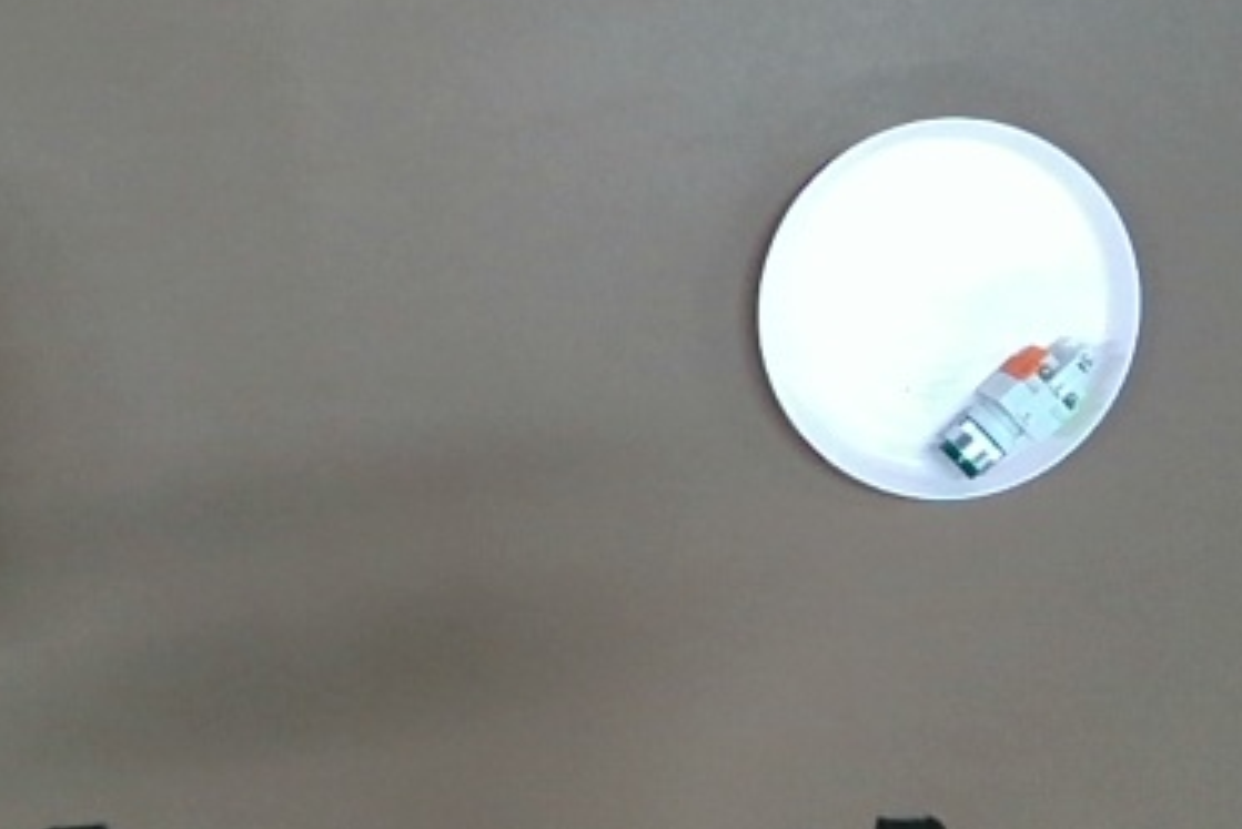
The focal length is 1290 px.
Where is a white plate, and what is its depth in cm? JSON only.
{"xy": [953, 241], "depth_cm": 62.7}
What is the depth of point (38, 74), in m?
0.627
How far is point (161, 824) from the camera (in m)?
0.674
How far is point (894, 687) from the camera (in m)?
0.661
